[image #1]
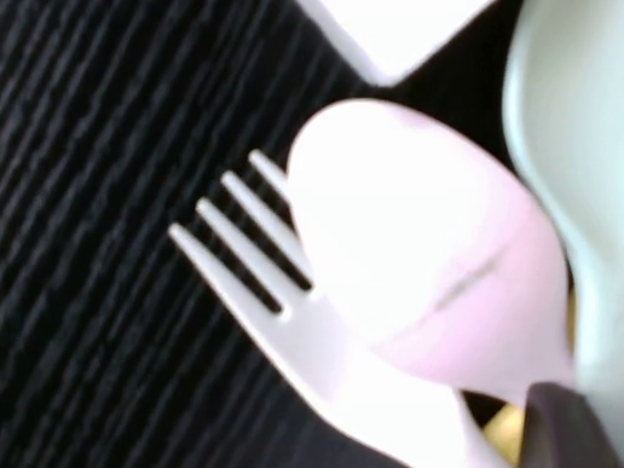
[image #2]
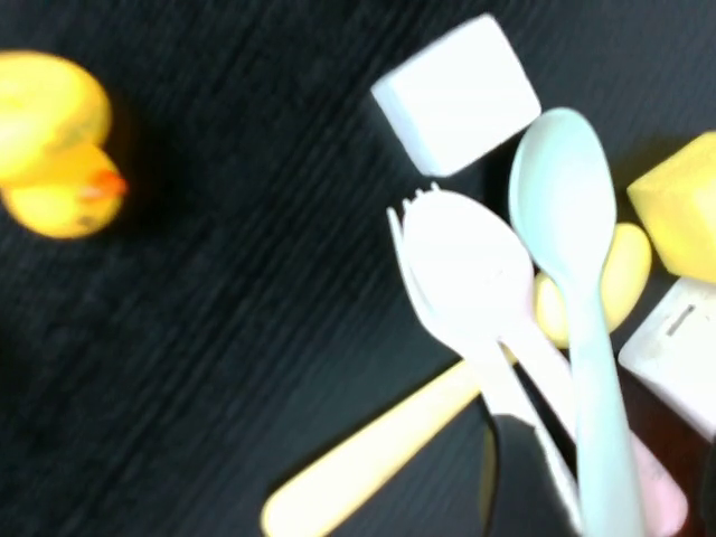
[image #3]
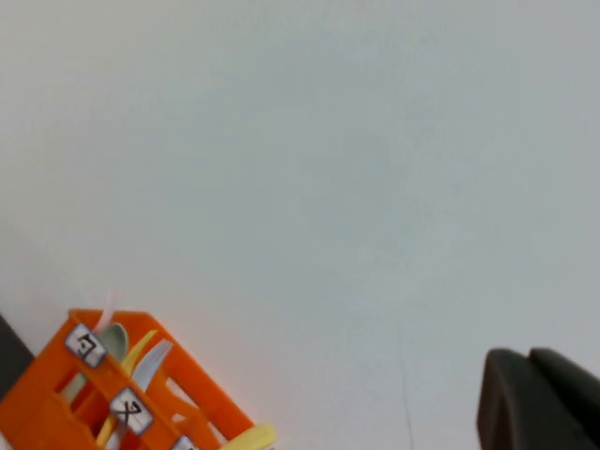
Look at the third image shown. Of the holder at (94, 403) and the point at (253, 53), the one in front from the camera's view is the holder at (94, 403).
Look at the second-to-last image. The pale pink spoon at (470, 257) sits 22 cm from the camera.
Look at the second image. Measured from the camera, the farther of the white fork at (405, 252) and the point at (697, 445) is the point at (697, 445).
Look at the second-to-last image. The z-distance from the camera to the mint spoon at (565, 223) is 23 cm.
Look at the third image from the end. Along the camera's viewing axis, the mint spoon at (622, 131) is 12 cm out.
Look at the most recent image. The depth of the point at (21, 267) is 68 cm.
